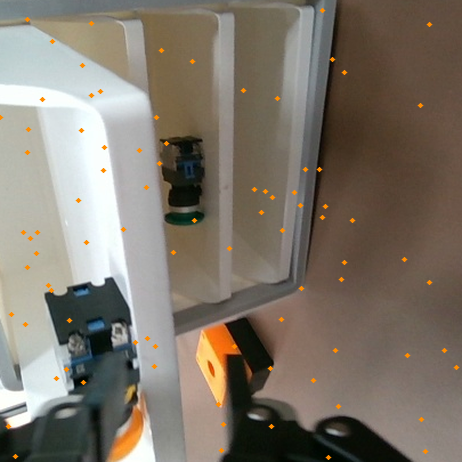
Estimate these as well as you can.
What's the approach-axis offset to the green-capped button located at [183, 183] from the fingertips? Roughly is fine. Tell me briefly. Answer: Approx. 23 centimeters.
